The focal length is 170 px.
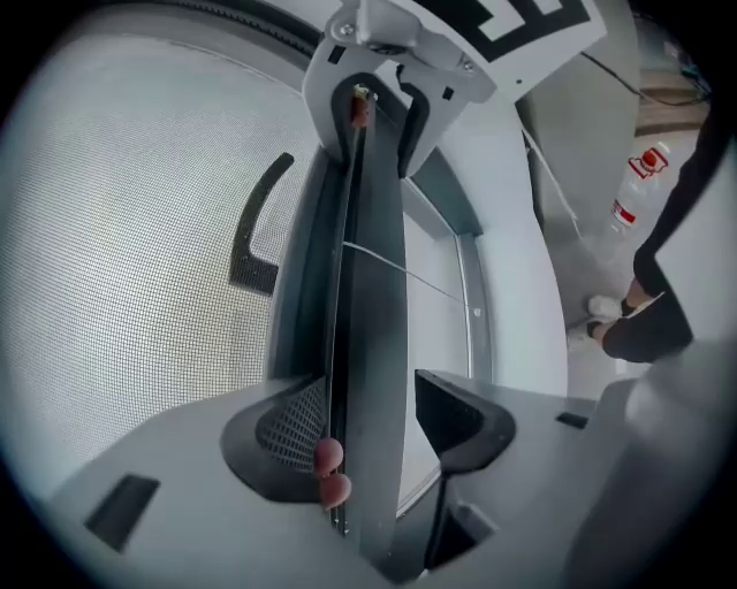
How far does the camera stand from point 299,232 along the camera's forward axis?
0.102 m

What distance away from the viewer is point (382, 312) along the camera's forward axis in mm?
121

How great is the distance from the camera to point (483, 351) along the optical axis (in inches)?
22.74

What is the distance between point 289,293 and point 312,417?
66mm

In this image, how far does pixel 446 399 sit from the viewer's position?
0.062m

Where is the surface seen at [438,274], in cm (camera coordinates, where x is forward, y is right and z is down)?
(55.9, 23.0, -5.9)

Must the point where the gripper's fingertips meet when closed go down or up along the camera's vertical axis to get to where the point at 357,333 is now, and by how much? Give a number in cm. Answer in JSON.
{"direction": "up", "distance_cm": 2.8}

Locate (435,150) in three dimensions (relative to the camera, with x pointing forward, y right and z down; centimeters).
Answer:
(38.4, 18.3, -39.3)

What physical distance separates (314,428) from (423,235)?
583mm

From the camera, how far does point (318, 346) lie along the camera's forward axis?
0.320ft

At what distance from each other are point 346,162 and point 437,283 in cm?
48.4

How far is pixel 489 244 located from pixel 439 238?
0.267m

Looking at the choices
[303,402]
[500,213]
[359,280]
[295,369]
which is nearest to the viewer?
[303,402]

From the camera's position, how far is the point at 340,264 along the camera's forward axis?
11.0 cm

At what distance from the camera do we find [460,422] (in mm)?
52

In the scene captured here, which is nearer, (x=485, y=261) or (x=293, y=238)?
(x=293, y=238)

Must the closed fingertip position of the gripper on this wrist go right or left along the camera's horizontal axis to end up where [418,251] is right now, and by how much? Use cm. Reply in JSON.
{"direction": "right", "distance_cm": 13.9}

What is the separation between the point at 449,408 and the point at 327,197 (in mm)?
145

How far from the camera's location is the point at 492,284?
25.10 inches

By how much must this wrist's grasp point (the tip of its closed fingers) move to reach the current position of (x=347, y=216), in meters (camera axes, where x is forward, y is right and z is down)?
(0.007, -0.024, -0.107)

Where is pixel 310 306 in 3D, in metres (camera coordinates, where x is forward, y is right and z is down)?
(0.099, -0.035, 0.009)

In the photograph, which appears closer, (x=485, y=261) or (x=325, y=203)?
(x=325, y=203)

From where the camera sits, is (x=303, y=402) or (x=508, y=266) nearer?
(x=303, y=402)

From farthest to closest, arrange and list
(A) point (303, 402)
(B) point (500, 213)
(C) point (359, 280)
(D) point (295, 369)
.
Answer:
(B) point (500, 213) → (C) point (359, 280) → (D) point (295, 369) → (A) point (303, 402)

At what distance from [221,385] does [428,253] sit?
582mm

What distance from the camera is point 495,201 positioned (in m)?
0.536

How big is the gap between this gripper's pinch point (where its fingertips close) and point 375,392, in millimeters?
15
